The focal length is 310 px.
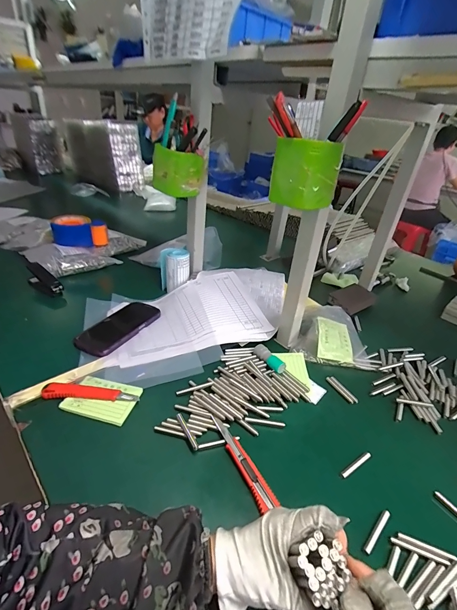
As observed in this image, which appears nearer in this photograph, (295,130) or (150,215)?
(295,130)

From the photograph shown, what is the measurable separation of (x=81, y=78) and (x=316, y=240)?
107.4 centimetres

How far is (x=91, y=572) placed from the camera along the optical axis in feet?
0.815

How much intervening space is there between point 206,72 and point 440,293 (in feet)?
2.847

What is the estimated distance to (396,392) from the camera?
0.534m

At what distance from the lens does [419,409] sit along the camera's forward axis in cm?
50.4

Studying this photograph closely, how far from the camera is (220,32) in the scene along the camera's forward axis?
472 millimetres

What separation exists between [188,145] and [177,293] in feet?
1.002

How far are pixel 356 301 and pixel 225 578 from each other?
2.117 feet

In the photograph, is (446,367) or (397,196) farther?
(397,196)

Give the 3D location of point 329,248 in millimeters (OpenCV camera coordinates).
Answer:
(311, -174, 964)

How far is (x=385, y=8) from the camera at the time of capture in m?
0.382

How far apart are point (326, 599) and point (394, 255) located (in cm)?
108.1

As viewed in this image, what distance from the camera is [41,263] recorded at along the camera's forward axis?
78.6 centimetres

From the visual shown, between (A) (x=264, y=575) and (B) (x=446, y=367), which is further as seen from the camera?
(B) (x=446, y=367)

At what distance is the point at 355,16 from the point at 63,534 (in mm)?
600

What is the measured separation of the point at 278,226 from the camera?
0.957 meters

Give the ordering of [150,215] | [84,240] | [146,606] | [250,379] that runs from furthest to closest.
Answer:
[150,215] → [84,240] → [250,379] → [146,606]

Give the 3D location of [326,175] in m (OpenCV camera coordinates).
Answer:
(0.125, -0.166, 0.400)

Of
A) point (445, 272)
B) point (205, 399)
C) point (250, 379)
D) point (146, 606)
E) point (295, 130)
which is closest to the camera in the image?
point (146, 606)

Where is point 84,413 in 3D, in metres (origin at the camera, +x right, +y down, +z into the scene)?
(-0.207, 0.155, 0.449)

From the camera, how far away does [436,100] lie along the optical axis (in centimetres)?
58.3

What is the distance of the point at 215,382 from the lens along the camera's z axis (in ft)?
1.644
